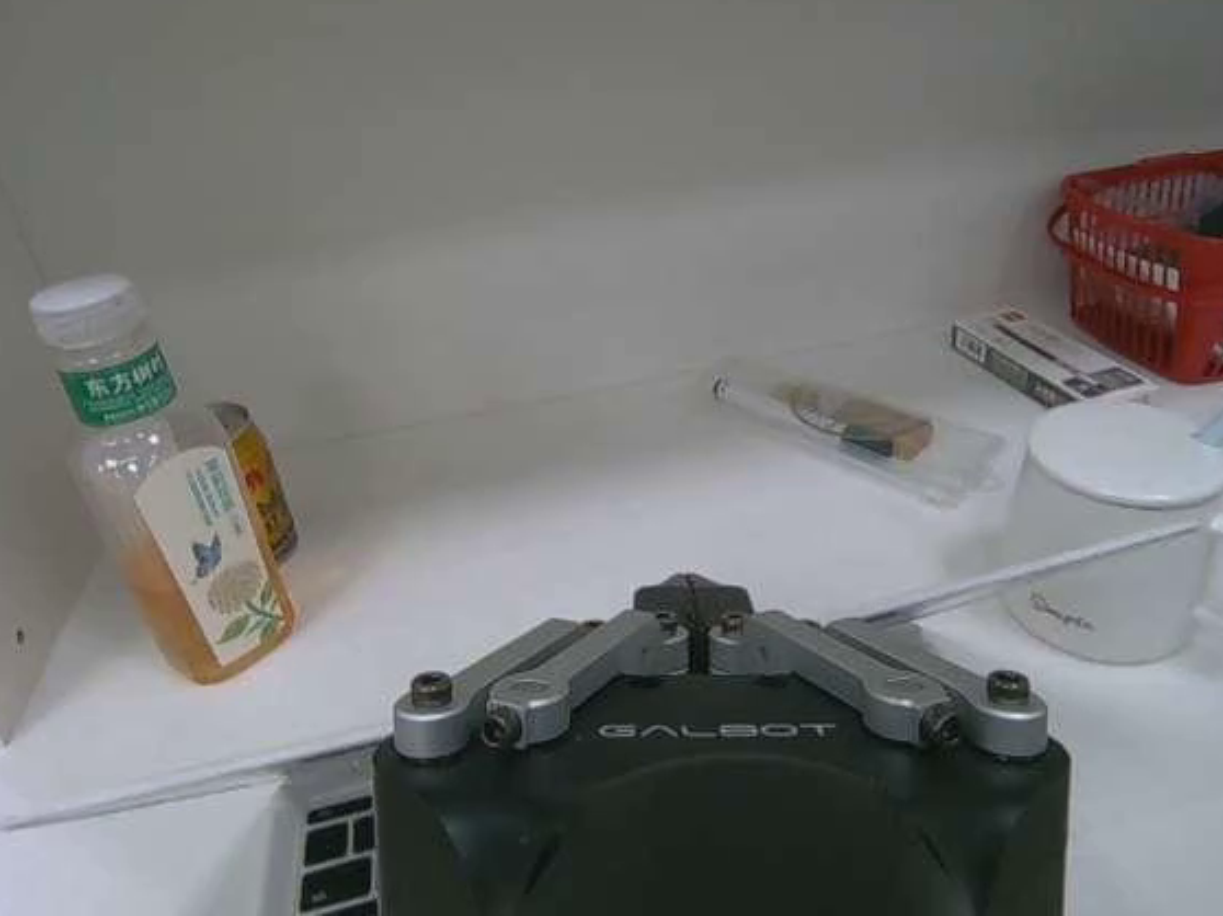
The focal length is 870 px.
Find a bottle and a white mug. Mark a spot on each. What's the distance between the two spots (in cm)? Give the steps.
Bottle: at (152, 465), depth ≈ 38.4 cm
White mug: at (1112, 467), depth ≈ 37.8 cm
Offset in the image plane ≈ 42.6 cm
Depth offset = 38.4 - 37.8 = 0.6 cm
Distance = sqrt(offset in the image plane^2 + depth offset^2) = sqrt(42.6^2 + 0.6^2) = 42.6 cm
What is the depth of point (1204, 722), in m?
0.374
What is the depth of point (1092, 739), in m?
0.370
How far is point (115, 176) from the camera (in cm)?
52.5
